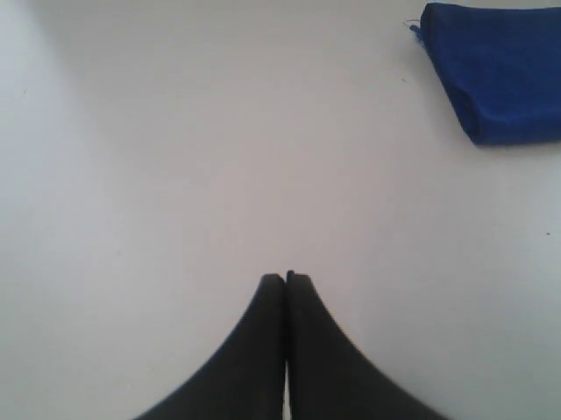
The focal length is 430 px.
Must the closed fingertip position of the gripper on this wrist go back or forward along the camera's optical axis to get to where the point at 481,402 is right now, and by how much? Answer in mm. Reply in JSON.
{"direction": "forward", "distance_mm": 79}

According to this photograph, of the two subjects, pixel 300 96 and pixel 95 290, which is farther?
pixel 300 96

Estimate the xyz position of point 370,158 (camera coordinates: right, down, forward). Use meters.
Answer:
(0.068, -0.024, 0.321)

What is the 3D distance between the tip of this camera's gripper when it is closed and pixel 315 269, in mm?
138

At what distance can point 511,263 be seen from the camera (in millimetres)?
249

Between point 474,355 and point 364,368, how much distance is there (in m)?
0.170

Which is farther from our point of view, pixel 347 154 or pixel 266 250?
pixel 347 154

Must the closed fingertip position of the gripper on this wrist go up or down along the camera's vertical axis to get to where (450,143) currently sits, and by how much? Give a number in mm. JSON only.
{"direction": "up", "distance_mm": 67}

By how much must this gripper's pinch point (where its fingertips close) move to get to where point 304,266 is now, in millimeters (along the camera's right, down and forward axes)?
(14, 13, 138)

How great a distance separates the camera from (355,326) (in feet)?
0.749

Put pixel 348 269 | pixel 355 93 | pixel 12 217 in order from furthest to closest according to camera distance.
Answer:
pixel 355 93
pixel 12 217
pixel 348 269

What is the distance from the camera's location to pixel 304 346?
0.081 meters

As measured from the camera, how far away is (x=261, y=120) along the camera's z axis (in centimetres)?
36.6

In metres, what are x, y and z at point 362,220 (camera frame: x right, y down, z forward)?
(0.054, 0.020, 0.279)

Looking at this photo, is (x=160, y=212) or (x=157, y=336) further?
(x=160, y=212)

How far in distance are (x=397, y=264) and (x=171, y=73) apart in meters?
0.302

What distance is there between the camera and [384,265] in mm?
254

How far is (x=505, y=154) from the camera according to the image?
313mm

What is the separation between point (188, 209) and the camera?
0.297m

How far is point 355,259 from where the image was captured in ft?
0.846

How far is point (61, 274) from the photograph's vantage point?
267mm

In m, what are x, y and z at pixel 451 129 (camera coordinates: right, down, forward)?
(0.134, -0.047, 0.337)

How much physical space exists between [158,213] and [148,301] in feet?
0.227

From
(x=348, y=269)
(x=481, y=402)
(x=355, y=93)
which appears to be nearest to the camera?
(x=481, y=402)

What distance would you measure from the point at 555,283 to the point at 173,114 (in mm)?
308

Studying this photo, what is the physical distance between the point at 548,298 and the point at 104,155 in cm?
31.8

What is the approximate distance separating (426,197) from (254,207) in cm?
11.6
